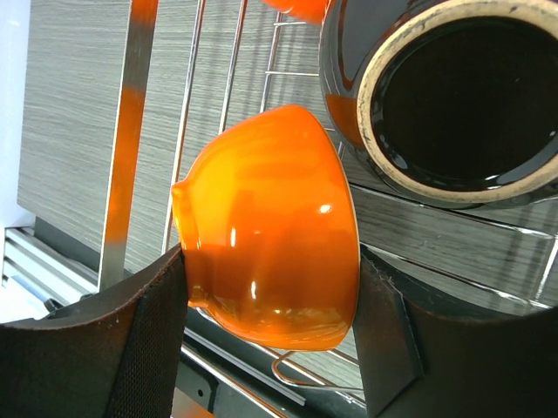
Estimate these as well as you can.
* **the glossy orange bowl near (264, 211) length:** 96 mm
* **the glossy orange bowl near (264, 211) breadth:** 65 mm
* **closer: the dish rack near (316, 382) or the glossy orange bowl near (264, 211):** The glossy orange bowl
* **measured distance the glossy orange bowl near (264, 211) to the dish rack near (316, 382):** 177 mm
